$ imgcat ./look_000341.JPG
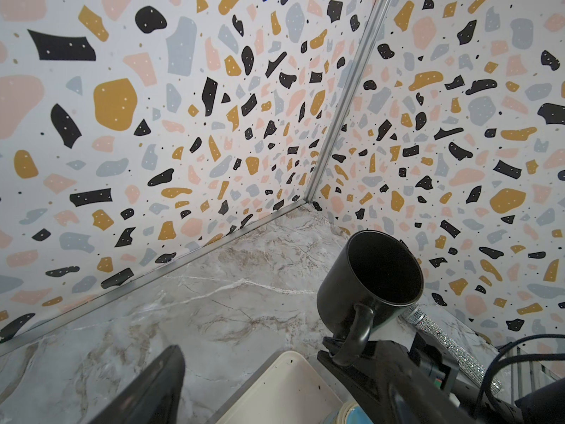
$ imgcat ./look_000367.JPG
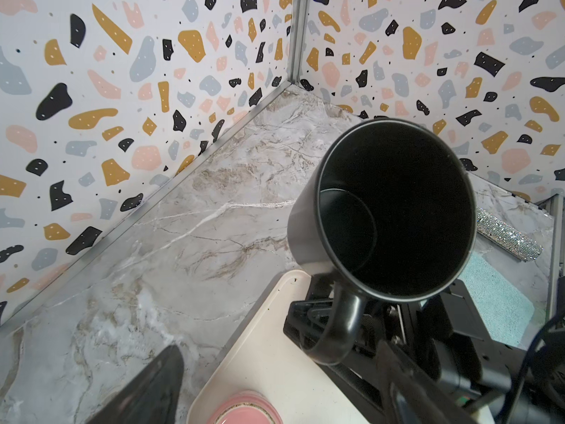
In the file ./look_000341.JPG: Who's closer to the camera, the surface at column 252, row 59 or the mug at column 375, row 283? The mug at column 375, row 283.
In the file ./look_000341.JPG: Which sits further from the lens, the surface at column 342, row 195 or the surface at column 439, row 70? The surface at column 342, row 195.
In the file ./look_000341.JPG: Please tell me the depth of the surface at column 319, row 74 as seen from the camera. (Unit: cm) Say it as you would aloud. Sixty-two centimetres.
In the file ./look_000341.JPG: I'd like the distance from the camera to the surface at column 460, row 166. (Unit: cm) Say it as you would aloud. Sixty-four centimetres.
